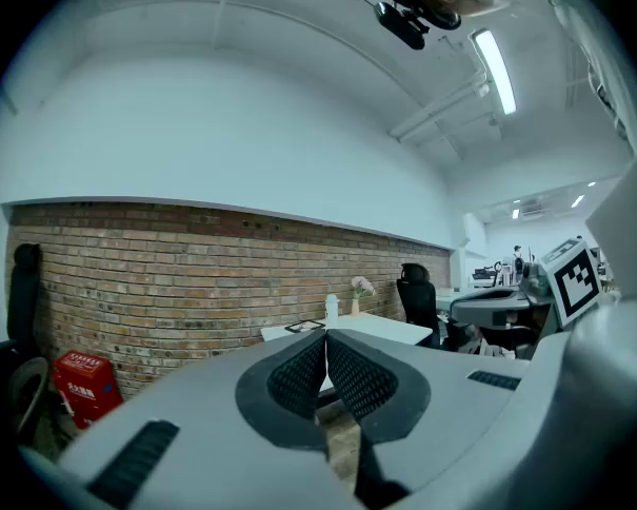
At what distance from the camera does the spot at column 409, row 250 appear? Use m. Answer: The depth is 1.691 m.
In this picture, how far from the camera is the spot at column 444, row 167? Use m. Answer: Maybe 2.544 m.
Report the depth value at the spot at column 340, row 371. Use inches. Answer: That's 3.4 in.
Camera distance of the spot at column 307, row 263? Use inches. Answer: 41.6 in or so.
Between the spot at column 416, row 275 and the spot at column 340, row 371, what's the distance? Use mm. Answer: About 1314 mm apart.
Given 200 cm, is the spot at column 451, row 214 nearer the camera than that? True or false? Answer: false
